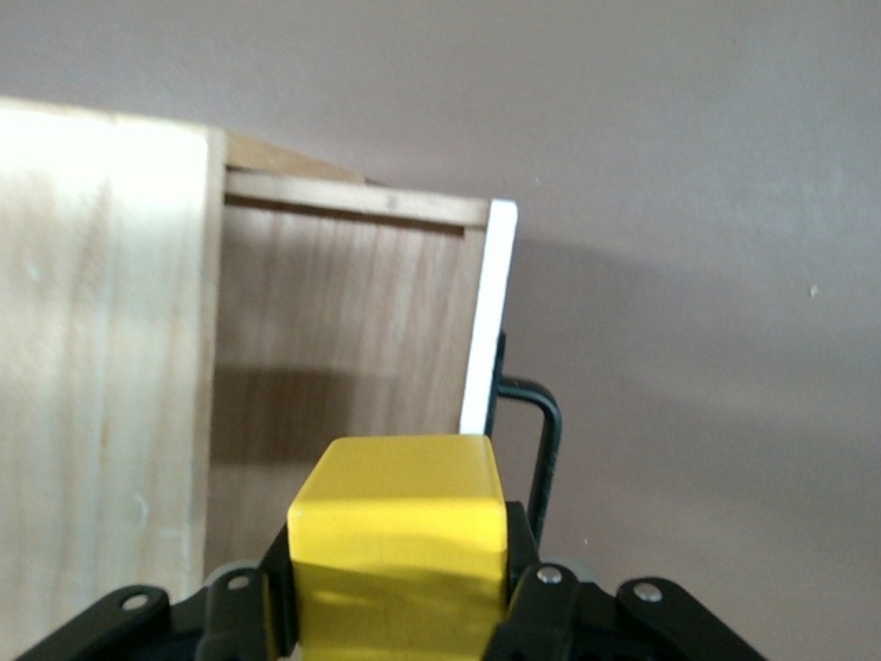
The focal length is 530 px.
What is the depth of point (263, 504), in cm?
28.6
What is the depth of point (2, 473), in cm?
20.3
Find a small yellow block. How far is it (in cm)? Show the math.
Pixel: (399, 523)
Edges: (289, 548), (505, 548)
Size in the image = 505 - 289 = 216 px
Real size: about 5.0 cm
Distance = focal length * real size / size in the image = 530 * 5.0 / 216 = 12.3 cm
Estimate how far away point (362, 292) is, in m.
0.26
